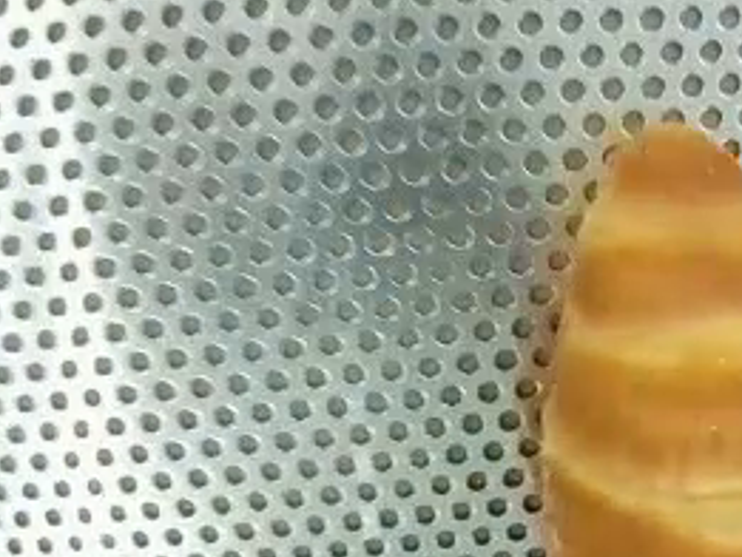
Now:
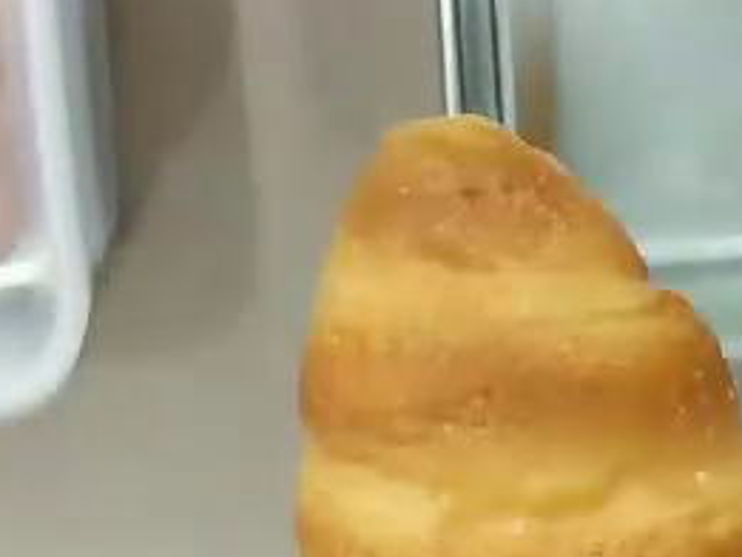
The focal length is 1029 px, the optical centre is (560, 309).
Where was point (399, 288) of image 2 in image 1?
moved
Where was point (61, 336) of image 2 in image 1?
out of view
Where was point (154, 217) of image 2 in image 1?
out of view
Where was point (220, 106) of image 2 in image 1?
out of view
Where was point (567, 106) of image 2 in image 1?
out of view
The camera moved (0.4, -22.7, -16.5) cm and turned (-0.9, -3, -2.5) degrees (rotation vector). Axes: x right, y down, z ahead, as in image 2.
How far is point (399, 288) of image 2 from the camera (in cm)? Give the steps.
Same point in image 1: it moved, so can't triangulate
Estimated depth: about 10.1 cm
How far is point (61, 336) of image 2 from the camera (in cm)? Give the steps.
Same point in image 1: out of view, so can't triangulate
Estimated depth: about 22.4 cm
